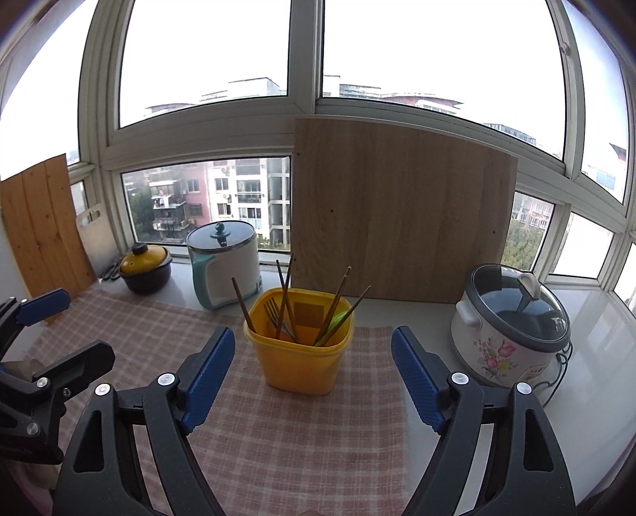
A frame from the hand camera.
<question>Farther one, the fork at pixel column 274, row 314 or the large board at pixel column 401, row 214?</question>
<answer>The large board.</answer>
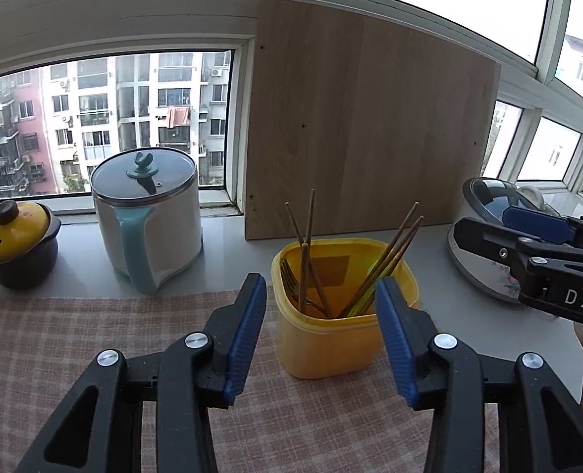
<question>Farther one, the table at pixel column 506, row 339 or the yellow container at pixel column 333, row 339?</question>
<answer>The table.</answer>
